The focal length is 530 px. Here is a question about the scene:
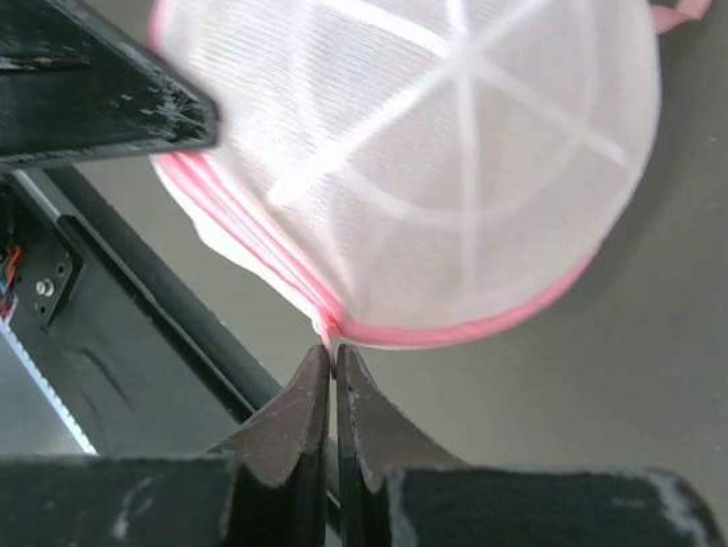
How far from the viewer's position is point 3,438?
1.452 ft

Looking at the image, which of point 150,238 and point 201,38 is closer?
point 201,38

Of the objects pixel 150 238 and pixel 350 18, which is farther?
pixel 150 238

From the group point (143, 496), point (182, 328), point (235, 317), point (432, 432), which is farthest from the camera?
point (182, 328)

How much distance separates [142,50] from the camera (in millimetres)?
133

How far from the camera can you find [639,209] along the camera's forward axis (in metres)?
0.23

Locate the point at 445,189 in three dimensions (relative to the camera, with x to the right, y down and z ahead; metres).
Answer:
(0.023, -0.024, 0.150)

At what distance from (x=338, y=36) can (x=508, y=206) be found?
68 mm

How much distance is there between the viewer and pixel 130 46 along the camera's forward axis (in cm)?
13.1

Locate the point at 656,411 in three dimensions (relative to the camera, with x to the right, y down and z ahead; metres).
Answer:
(0.126, 0.059, 0.226)

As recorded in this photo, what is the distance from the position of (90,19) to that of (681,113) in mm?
220

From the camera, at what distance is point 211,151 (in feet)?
0.47

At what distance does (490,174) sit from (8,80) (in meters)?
0.13

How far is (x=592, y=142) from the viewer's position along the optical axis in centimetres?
16.1

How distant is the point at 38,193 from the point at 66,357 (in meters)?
0.14

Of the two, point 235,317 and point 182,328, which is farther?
point 182,328

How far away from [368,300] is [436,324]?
0.02 metres

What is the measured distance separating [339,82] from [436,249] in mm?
54

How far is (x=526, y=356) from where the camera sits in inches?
9.84

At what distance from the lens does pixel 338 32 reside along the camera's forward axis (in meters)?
0.14

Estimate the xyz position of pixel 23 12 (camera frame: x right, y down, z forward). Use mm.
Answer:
(-80, -61, 120)

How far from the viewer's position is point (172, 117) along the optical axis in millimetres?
138

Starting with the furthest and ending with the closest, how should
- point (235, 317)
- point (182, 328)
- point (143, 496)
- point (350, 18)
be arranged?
point (182, 328) > point (235, 317) > point (350, 18) > point (143, 496)
